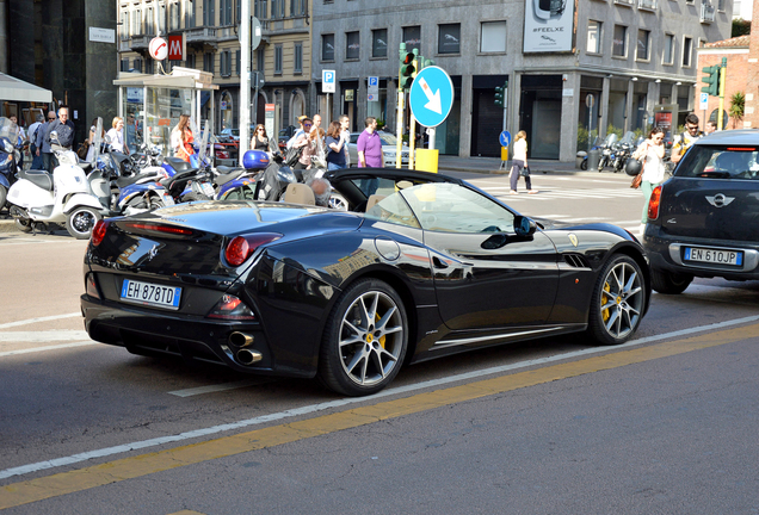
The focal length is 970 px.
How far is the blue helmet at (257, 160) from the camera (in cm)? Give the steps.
Edge pixels: (242, 160), (269, 160)
True size: about 35.9 cm
Size in the image = 269 - 242 = 27 px
Depth = focal length * true size / size in the image = 970 * 35.9 / 27 = 1289.7 cm
